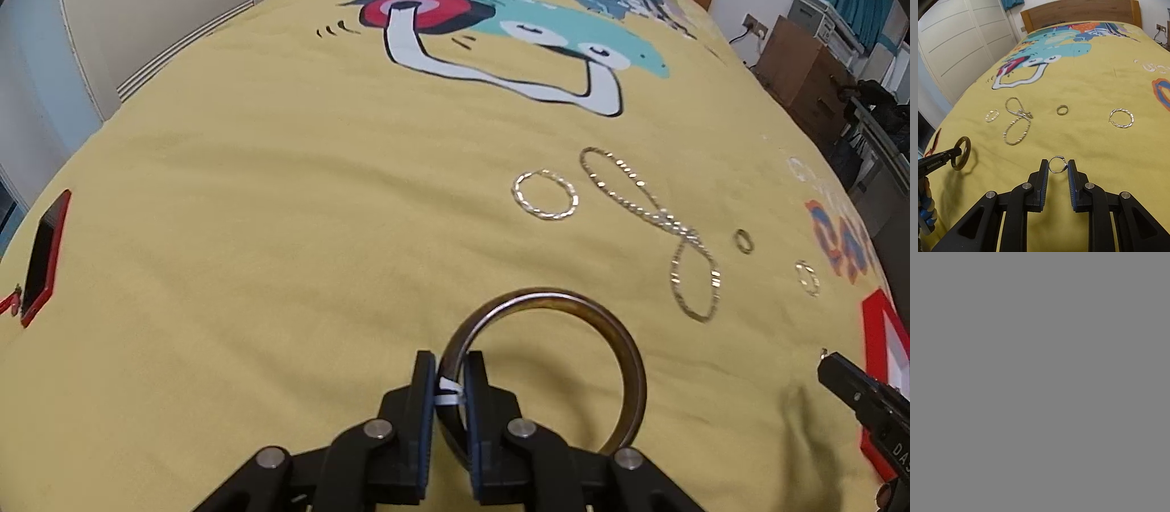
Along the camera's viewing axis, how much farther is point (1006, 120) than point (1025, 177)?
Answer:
8.8 centimeters.
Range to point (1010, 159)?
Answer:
The depth is 17.8 centimeters.
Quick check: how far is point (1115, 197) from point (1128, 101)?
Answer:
Just about 16.9 centimeters.
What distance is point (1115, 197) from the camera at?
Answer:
About 5.9 centimeters.
